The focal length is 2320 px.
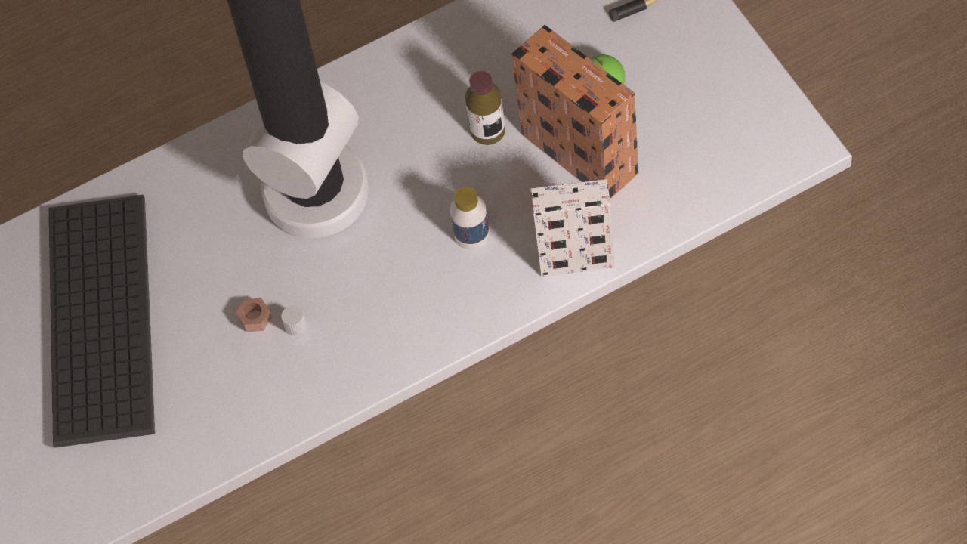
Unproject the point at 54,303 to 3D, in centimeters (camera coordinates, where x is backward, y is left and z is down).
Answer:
(-306.6, 56.7, 4.1)

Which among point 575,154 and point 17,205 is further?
point 17,205

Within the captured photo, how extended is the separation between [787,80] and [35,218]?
103.9cm

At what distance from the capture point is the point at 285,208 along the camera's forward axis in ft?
10.120

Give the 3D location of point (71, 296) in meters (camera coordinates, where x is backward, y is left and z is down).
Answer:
(-3.065, 0.544, 0.032)

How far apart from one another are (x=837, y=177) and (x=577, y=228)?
1056 mm

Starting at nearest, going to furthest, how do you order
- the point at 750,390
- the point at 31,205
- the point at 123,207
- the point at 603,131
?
the point at 603,131
the point at 123,207
the point at 750,390
the point at 31,205

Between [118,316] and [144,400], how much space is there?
129 millimetres

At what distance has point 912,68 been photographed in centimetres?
397.7

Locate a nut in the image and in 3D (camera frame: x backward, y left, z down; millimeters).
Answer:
(251, 307), at (-3042, 303, 46)

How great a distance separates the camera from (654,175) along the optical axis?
122.16 inches

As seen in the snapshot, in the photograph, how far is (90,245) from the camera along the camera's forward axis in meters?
3.102

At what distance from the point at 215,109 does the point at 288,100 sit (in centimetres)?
121.4

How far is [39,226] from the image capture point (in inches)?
123.79

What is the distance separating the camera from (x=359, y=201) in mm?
3085

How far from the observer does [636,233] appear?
3061mm

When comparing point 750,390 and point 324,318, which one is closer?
point 324,318

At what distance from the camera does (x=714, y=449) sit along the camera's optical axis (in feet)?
11.986
